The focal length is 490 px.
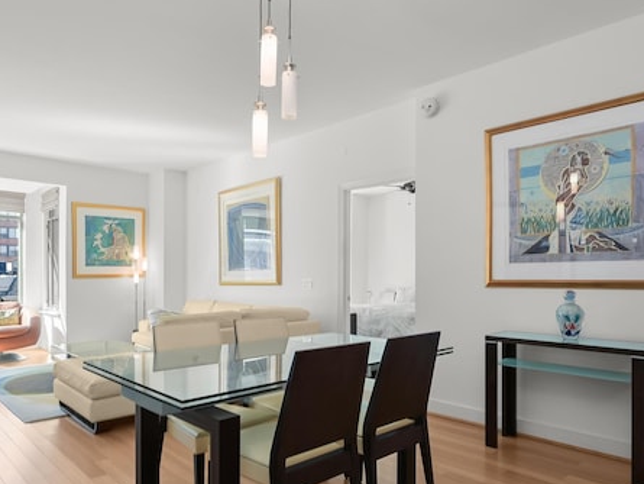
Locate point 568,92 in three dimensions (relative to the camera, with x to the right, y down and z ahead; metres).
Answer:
(1.61, -0.98, 3.32)

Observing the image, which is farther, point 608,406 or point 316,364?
point 608,406

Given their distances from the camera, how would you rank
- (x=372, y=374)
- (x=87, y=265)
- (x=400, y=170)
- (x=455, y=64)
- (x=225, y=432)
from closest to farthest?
(x=225, y=432) < (x=372, y=374) < (x=455, y=64) < (x=400, y=170) < (x=87, y=265)

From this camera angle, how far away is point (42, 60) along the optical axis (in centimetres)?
343

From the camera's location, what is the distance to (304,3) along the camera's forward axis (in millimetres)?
2805

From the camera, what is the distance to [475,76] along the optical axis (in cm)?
379

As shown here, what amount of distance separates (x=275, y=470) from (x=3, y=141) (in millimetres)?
5505

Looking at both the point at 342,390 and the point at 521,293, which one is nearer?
the point at 342,390

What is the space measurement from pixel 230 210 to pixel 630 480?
495 centimetres

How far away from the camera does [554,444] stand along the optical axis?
10.7 ft

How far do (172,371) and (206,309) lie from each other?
4.03 m

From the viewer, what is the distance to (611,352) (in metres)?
2.75

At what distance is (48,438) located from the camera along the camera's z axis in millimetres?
3304

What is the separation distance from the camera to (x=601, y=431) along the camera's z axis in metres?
3.10

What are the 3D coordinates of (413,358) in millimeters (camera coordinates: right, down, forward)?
(409, 528, 2208)

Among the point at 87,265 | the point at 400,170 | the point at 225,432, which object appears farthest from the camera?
the point at 87,265

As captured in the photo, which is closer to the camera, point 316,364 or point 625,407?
point 316,364

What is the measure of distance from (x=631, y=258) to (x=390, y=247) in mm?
4597

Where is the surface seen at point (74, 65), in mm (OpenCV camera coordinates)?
(-1810, -1281, 3537)

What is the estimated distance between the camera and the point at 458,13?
2962 mm

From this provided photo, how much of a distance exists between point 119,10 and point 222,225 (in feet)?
12.6

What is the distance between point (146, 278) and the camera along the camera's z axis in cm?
724

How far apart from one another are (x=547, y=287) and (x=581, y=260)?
28 cm
